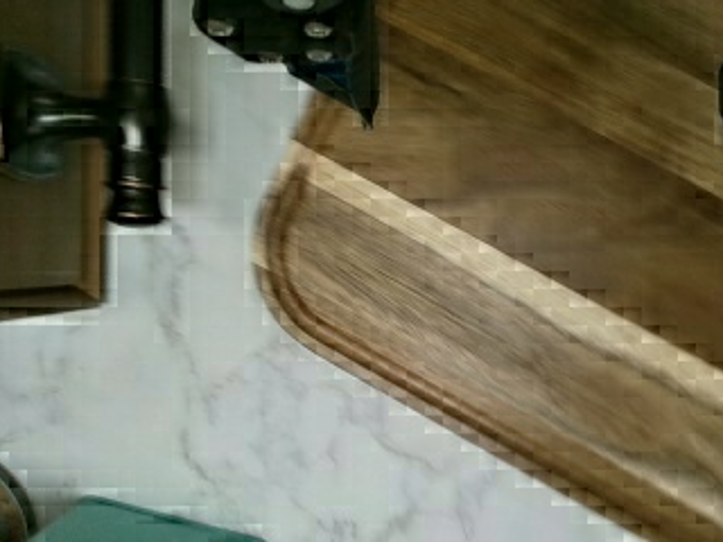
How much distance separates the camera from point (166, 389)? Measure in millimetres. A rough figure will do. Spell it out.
three hundred seventy-three millimetres
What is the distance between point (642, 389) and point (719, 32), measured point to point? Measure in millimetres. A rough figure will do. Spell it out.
one hundred seventy-eight millimetres
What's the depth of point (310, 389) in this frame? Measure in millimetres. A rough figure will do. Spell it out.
three hundred sixty-six millimetres
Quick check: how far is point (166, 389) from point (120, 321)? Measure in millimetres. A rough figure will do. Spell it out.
forty-two millimetres
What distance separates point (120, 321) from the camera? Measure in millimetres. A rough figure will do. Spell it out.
three hundred seventy-four millimetres
